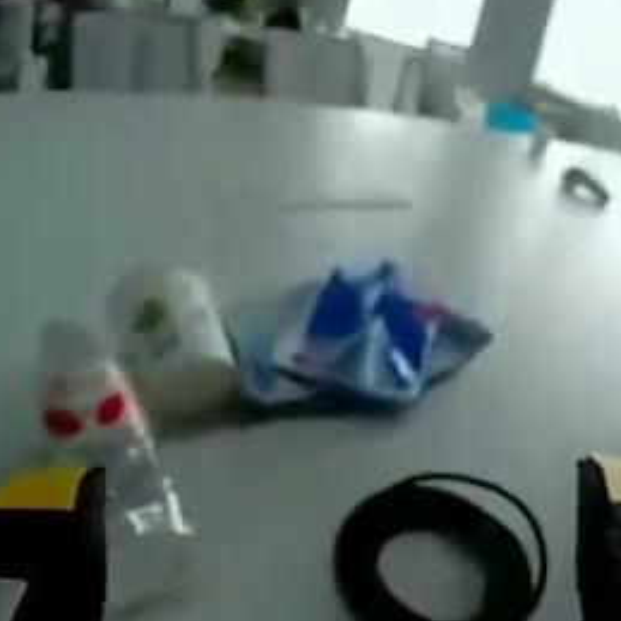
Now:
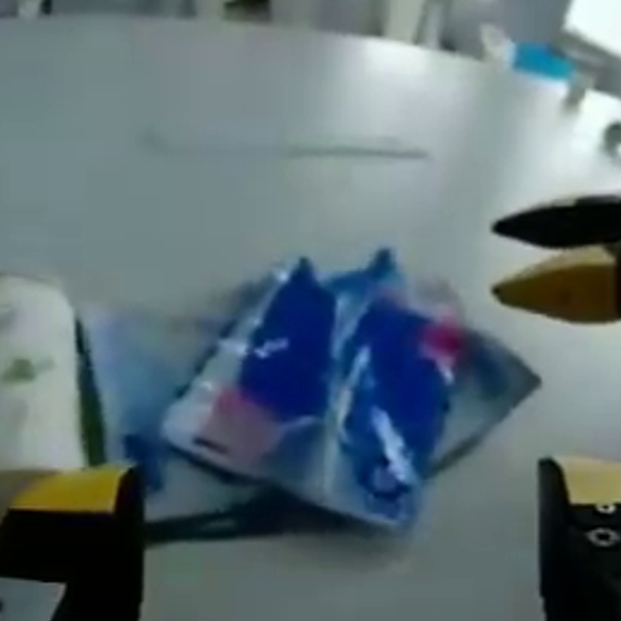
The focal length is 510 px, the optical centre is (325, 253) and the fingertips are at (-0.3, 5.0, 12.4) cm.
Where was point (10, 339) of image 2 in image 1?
[191, 298]
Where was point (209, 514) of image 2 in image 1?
[301, 400]
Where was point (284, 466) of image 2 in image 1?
[343, 371]
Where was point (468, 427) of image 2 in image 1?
[447, 362]
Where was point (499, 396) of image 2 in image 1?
[467, 345]
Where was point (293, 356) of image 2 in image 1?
[338, 320]
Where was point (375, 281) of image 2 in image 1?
[382, 280]
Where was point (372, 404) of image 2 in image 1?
[389, 347]
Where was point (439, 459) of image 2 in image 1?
[430, 378]
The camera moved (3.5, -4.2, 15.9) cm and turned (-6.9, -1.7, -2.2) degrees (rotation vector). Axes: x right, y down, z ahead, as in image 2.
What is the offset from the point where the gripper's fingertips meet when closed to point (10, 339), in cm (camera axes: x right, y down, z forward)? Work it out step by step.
In image 1: (191, 298)
Lens distortion: too large to triangulate
Estimated depth ≈ 15.2 cm
Right of the camera ≈ -11.0 cm
Down from the camera ≈ 3.0 cm
Offset = (right, down, depth) − fingertips = (-11.0, 3.0, 15.2) − (-0.3, 5.0, 12.4) = (-10.7, -2.0, 2.8) cm
Between the fingers? no
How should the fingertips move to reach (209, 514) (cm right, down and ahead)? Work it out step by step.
In image 1: (301, 400)
Lens distortion: too large to triangulate
Estimated depth ≈ 16.9 cm
Right of the camera ≈ -4.3 cm
Down from the camera ≈ 9.7 cm
Offset = (right, down, depth) − fingertips = (-4.3, 9.7, 16.9) − (-0.3, 5.0, 12.4) = (-4.0, 4.7, 4.5) cm
Between the fingers? no
